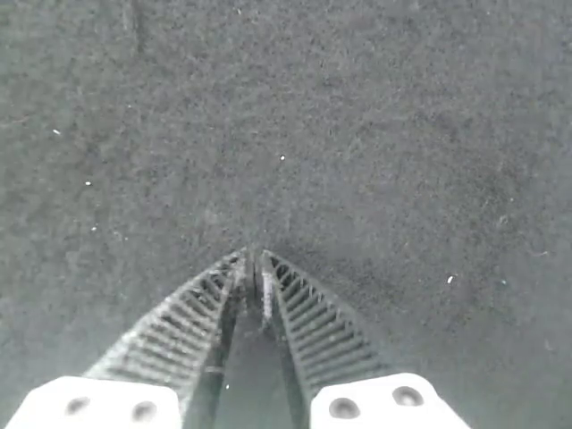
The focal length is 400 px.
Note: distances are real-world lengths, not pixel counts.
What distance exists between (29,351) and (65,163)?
61 millimetres

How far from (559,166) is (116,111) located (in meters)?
0.167

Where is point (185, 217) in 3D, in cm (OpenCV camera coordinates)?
(-3.2, 0.3, 13.8)

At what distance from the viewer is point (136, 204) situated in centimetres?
13.6

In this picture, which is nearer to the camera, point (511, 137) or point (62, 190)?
point (62, 190)

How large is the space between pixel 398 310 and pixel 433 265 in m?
0.021

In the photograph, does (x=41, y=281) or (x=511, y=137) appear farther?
(x=511, y=137)

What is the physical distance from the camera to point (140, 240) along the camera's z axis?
135 mm

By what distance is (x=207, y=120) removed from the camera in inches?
5.54

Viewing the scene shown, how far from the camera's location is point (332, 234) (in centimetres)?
14.5

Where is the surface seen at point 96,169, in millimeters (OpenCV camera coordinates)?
(-61, -13, 134)

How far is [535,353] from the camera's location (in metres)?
0.154

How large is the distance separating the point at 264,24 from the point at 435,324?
0.411 feet

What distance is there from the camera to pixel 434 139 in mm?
153

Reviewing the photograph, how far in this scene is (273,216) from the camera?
14.2 cm

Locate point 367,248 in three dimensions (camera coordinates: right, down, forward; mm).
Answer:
(31, 14, 147)

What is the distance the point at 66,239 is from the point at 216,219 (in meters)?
0.048

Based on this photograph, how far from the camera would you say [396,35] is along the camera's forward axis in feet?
0.501

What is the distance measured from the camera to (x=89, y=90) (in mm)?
136
